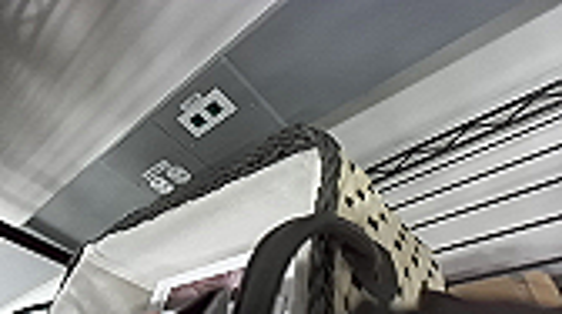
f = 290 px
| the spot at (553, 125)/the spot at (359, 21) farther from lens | The spot at (553, 125). |
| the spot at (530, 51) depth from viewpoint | 308mm. |
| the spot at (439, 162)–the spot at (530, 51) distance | 145mm. |
